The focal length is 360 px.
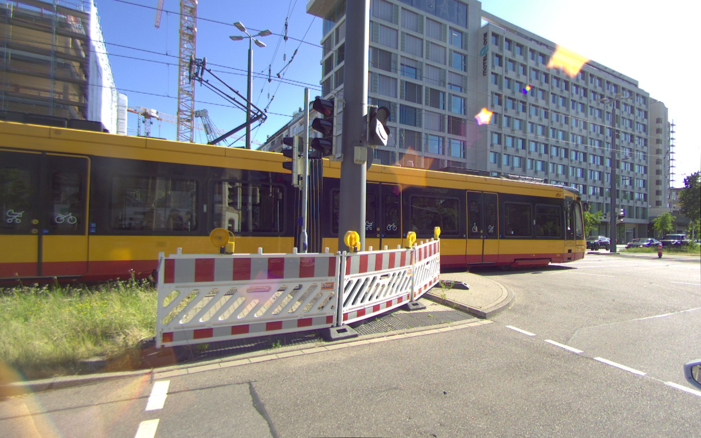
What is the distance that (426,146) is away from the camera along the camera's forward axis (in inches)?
1939

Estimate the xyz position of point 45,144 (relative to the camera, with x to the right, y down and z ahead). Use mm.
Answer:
(-6117, -1469, 7134)

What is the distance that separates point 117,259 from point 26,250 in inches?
58.7

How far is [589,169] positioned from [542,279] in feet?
226

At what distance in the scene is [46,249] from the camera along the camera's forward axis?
711cm

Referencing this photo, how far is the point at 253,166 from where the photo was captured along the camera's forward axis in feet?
29.6

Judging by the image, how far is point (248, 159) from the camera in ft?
29.2

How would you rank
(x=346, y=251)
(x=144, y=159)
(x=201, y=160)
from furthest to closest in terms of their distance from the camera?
(x=201, y=160), (x=144, y=159), (x=346, y=251)

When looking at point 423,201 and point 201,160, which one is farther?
point 423,201

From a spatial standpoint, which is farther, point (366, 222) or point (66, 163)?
point (366, 222)

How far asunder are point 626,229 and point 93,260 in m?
96.9

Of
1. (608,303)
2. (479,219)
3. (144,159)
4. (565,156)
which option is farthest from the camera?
(565,156)

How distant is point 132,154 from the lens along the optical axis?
779 centimetres

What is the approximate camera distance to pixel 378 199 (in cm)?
1058

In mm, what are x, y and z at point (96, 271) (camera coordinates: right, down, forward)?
(-5359, 1001, 7522)

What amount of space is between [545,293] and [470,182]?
5.18m

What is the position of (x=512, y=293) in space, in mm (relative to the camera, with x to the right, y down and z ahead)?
(3498, 1515, 7882)

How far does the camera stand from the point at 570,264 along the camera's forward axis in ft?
48.5

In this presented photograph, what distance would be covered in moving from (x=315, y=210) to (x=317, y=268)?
5.25 m

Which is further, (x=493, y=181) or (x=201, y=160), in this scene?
(x=493, y=181)

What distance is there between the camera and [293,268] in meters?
4.47

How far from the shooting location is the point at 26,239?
695 cm

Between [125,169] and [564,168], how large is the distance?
68783 mm
